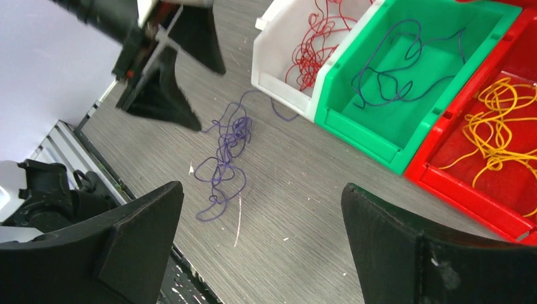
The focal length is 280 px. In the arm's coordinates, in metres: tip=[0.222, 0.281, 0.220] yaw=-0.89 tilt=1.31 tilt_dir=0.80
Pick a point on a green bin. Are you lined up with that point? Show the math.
Green bin: at (361, 136)
Where the gripper would land, going straight down: (329, 234)
Gap right in the picture: about 0.053 m
Gap up in the picture: about 0.099 m
Picture right, in the arm's axes = (cos(yaw), sin(yaw)) = (cos(-0.89), sin(-0.89)) = (0.629, -0.777)
Picture up, in the arm's axes = (-sin(yaw), cos(yaw)) = (0.777, 0.629)
Move = gap right * picture right + gap up * picture up = 0.053 * (0.629, -0.777) + 0.099 * (0.777, 0.629) = (0.110, 0.021) m
New position = tip + move = (0.222, 0.281) + (0.110, 0.021) = (0.332, 0.302) m
Length of the move = sqrt(0.110^2 + 0.021^2) = 0.112 m
Lined up (within 0.02 m)? 0.112 >= 0.02, so no
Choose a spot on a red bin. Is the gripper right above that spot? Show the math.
Red bin: at (465, 190)
Where the gripper would land, going straight down: (329, 234)
Gap right in the picture: about 0.135 m
Gap up in the picture: about 0.027 m
Picture right, in the arm's axes = (cos(yaw), sin(yaw)) = (cos(-0.89), sin(-0.89)) = (0.629, -0.777)
Picture up, in the arm's axes = (-sin(yaw), cos(yaw)) = (0.777, 0.629)
Move = gap right * picture right + gap up * picture up = 0.135 * (0.629, -0.777) + 0.027 * (0.777, 0.629) = (0.106, -0.088) m
New position = tip + move = (0.222, 0.281) + (0.106, -0.088) = (0.328, 0.193) m
Length of the move = sqrt(0.106^2 + (-0.088)^2) = 0.138 m
Lined up (within 0.02 m)? 0.138 >= 0.02, so no
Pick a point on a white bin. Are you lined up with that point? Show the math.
White bin: at (275, 73)
Where the gripper would land, going straight down: (329, 234)
Gap right in the picture: about -0.054 m
Gap up in the picture: about 0.235 m
Picture right, in the arm's axes = (cos(yaw), sin(yaw)) = (cos(-0.89), sin(-0.89)) = (0.629, -0.777)
Picture up, in the arm's axes = (-sin(yaw), cos(yaw)) = (0.777, 0.629)
Move = gap right * picture right + gap up * picture up = -0.054 * (0.629, -0.777) + 0.235 * (0.777, 0.629) = (0.149, 0.190) m
New position = tip + move = (0.222, 0.281) + (0.149, 0.190) = (0.371, 0.471) m
Length of the move = sqrt(0.149^2 + 0.190^2) = 0.241 m
Lined up (within 0.02 m)? 0.241 >= 0.02, so no
